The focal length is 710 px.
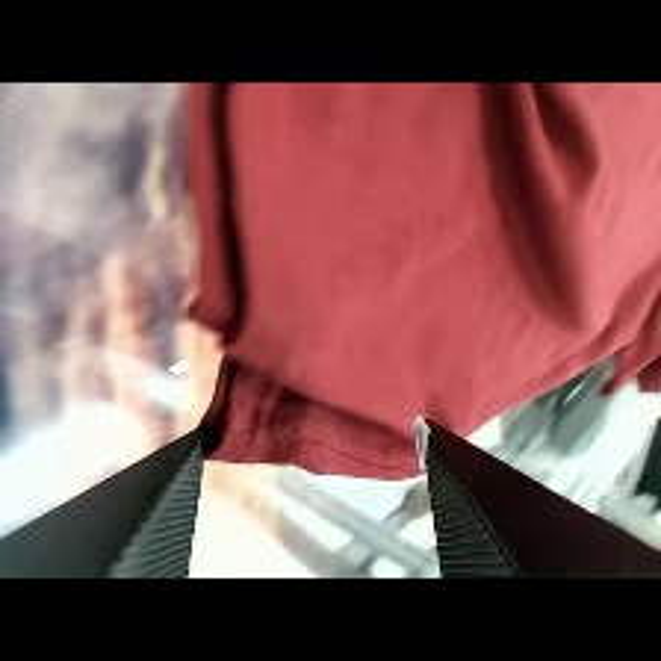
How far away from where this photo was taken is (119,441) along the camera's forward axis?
21.1 centimetres

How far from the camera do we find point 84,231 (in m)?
0.176

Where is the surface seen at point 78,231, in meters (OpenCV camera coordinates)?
(-0.057, -0.027, 0.175)

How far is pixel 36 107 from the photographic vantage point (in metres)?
0.155

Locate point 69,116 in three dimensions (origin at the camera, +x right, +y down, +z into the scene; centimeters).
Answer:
(-5.4, -5.1, 16.1)

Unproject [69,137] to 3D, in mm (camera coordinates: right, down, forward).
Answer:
(-55, -47, 163)

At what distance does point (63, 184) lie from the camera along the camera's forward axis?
0.167 meters

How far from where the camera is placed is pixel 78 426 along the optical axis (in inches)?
7.81

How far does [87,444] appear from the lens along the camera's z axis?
203mm

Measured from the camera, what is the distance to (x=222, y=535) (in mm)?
272

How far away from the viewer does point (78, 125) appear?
0.164m

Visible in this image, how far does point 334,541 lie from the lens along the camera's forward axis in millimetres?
350
